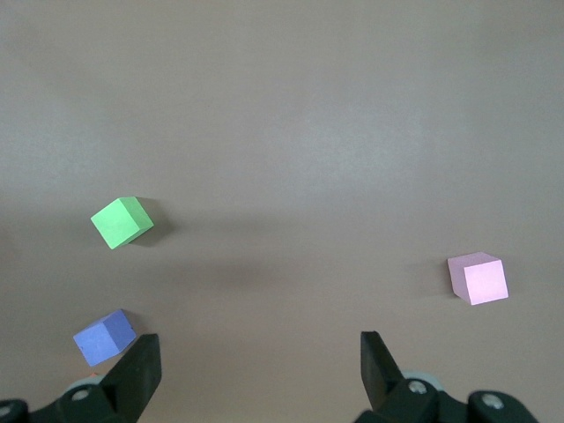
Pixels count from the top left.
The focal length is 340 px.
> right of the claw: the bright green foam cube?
no
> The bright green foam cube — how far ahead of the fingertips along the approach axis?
around 371mm
